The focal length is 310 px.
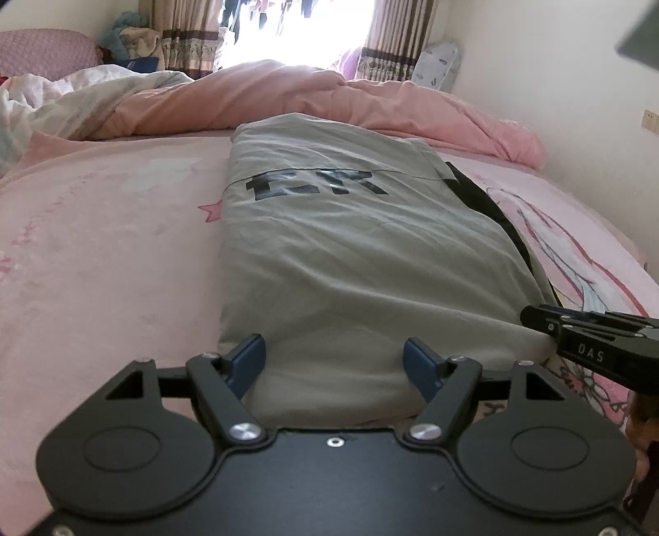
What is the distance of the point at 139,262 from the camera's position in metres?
0.220

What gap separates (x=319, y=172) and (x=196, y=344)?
0.180 m

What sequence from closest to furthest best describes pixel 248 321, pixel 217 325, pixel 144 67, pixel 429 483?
pixel 429 483 < pixel 248 321 < pixel 217 325 < pixel 144 67

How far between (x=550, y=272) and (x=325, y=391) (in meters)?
0.339

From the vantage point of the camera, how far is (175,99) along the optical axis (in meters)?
0.546

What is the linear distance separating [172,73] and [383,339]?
0.963 m

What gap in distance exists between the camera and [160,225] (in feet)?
0.872

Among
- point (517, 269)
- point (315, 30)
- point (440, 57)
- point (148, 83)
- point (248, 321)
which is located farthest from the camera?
point (315, 30)

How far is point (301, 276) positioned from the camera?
172 mm

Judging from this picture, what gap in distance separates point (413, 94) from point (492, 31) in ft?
5.426

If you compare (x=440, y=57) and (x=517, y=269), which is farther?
(x=440, y=57)

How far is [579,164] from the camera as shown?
1.148 meters

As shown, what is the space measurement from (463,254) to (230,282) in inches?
6.46

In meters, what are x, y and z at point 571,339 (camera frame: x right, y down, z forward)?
(0.162, 0.050, 0.160)

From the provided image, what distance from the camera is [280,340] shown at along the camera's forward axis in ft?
0.491

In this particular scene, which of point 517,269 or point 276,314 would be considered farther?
point 517,269

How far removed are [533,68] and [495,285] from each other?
200.6cm

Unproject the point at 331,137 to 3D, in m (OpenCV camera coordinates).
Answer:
(-0.006, -0.155, 0.345)

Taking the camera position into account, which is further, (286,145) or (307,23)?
(307,23)

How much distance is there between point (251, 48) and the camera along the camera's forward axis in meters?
2.554

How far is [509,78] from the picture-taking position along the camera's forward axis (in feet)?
4.958

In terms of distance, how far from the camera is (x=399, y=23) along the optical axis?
1.953 m

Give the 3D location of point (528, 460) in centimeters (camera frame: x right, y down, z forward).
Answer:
(3.9, 3.9, 4.3)
